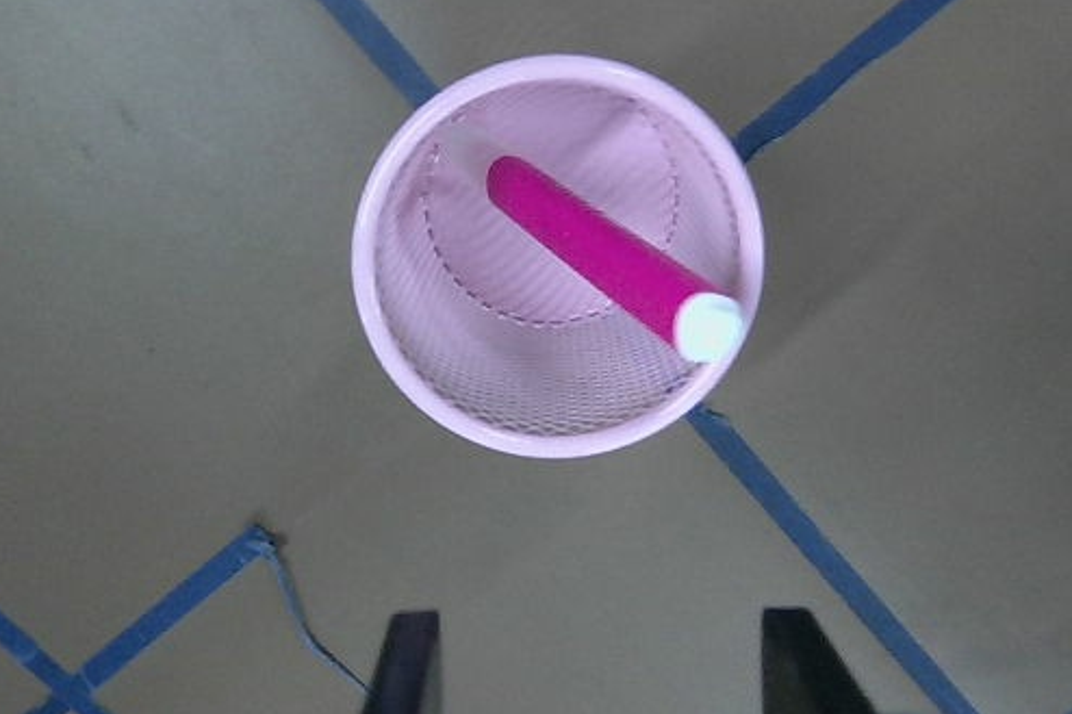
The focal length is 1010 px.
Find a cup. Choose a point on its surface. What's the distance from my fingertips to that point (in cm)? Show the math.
Where the fingertips would meet: at (599, 665), depth: about 16.0 cm
Cup: at (480, 400), depth: about 24.6 cm
Ahead = object depth - fingertip depth = 24.6 - 16.0 = 8.6 cm
Right of the fingertips: about -2.3 cm
Down from the fingertips: about -3.4 cm
Distance = sqrt(ahead^2 + right^2 + down^2) = sqrt(8.6^2 + (-2.3)^2 + (-3.4)^2) = 9.5 cm
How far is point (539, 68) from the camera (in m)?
0.210
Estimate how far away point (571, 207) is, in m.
0.257
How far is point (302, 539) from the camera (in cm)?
34.8
